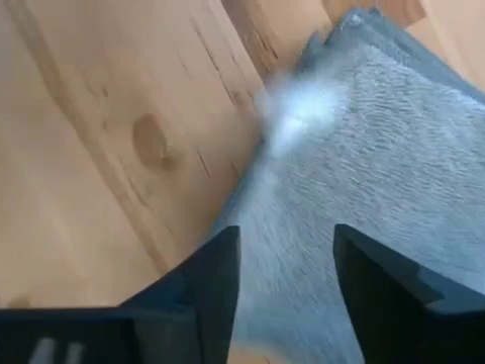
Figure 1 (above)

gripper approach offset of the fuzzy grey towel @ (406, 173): 6.0 cm
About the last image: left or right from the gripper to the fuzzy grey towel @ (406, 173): Right
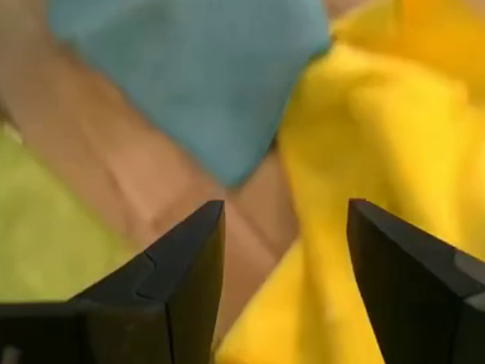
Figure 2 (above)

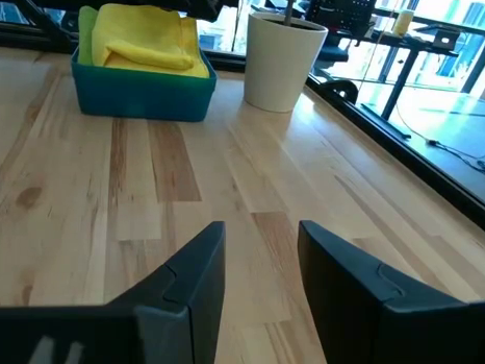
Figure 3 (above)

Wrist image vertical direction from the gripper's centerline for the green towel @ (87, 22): Up
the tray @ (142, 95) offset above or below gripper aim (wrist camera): Up by 0.1 cm
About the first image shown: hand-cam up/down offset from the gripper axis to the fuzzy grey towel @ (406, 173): Up by 0.2 cm
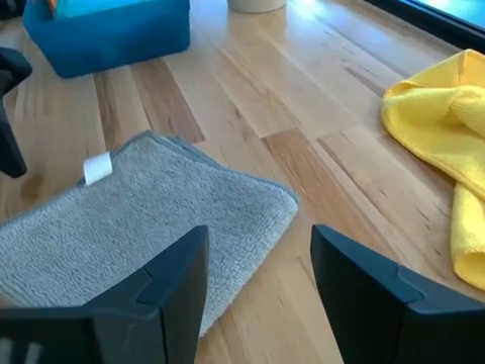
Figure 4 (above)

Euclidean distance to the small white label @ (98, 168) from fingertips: 18.7 cm
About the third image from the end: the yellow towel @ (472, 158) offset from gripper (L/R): Right by 9.4 cm
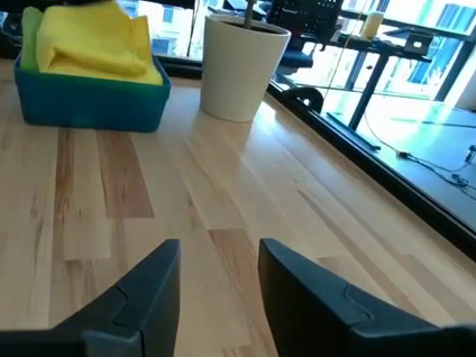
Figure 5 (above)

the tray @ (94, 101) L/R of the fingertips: Left
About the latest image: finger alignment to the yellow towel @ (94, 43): Left by 12.2 cm, up by 6.9 cm
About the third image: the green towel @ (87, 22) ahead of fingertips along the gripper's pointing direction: 36.7 cm
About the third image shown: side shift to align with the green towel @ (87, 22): Left by 19.6 cm
